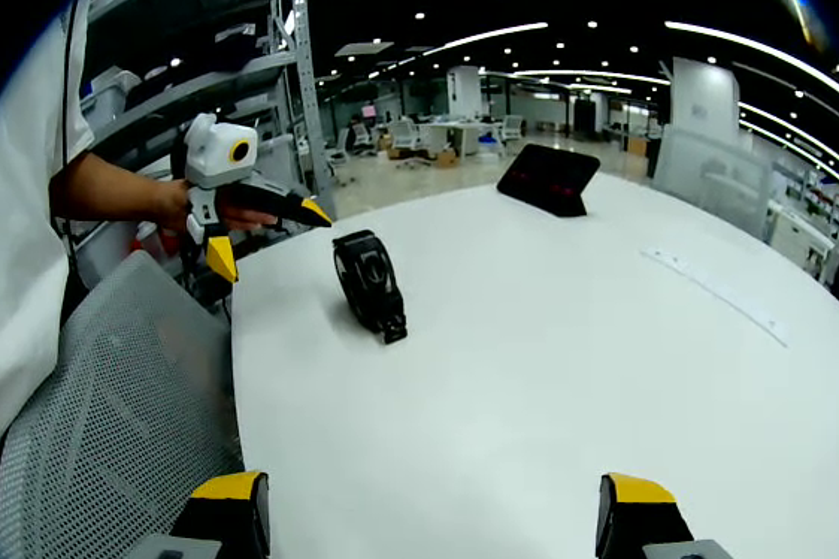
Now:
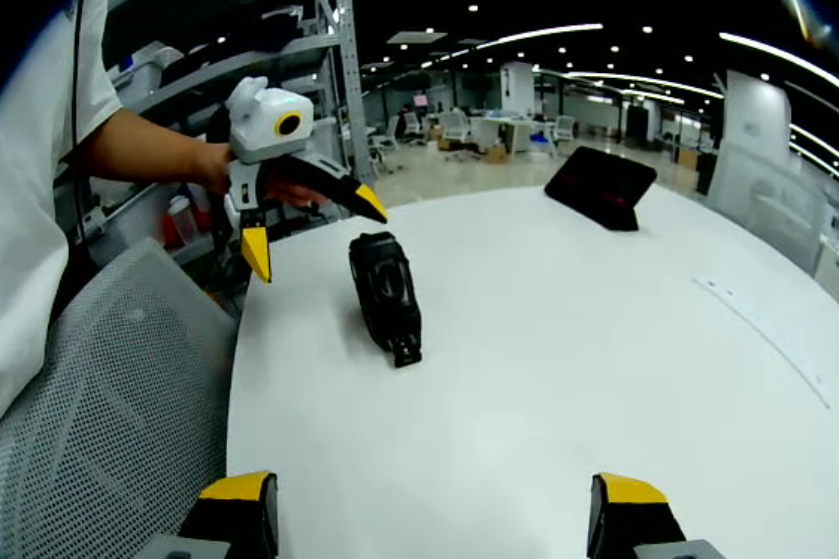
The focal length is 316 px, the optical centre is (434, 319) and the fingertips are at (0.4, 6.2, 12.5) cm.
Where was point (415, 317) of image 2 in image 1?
[398, 300]
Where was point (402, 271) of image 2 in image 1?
[384, 260]
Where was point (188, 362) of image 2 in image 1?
[190, 361]
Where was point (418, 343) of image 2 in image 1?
[403, 321]
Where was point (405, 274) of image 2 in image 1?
[387, 263]
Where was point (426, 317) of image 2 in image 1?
[405, 302]
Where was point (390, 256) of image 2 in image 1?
[373, 248]
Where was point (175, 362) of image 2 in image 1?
[178, 361]
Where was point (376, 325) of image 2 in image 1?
[364, 308]
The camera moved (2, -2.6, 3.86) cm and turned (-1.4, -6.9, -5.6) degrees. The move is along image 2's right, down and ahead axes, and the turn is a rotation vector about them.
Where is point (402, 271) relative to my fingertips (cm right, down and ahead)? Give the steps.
Match in image 1: (384, 260)
Lens distortion: small
Corrected for the turn = (384, 260) rotated by (1.4, 6.9, 5.6) degrees = (429, 250)
Parallax in x = 429 - 402 = 27 px
Pixels from centre = 429 - 434 = -5 px
Depth = (focal length * move right - pixels from centre * move ahead) / parallax = (316 * 2 - (-5) * 3.86) / 27 = (632 - (-19.3)) / 27 = 651.3 / 27 = 24.1 cm
Right of the camera: about -2.5 cm
Down from the camera: about -3.8 cm
From the fingertips = (right, down, depth) - fingertips = (-2.5, -3.8, 24.1) - (0.4, 6.2, 12.5) = (-2.9, -10.0, 11.6) cm
Between the fingers? no
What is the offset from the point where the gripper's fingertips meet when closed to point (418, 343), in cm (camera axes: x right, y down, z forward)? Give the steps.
Match in image 1: (403, 321)
Lens distortion: small
Corrected for the turn = (403, 321) rotated by (1.4, 6.9, 5.6) degrees = (441, 312)
Parallax in y = 312 - 343 = -31 px
Pixels from centre = 312 - 319 = -7 px
Depth = (focal length * move down - pixels from centre * move ahead) / parallax = (316 * (-2.6) - (-7) * 3.86) / (-31) = (-821.6 - (-27.02)) / (-31) = -794.58 / (-31) = 25.6 cm
Right of the camera = (x - centre x) * depth / focal length = (418 - 434) * 25.6 / 316 = -1.3 cm
Down from the camera = (y - centre y) * depth / focal length = (343 - 319) * 25.6 / 316 = 1.9 cm
From the fingertips = (right, down, depth) - fingertips = (-1.3, 1.9, 25.6) - (0.4, 6.2, 12.5) = (-1.7, -4.3, 13.1) cm
Between the fingers? no
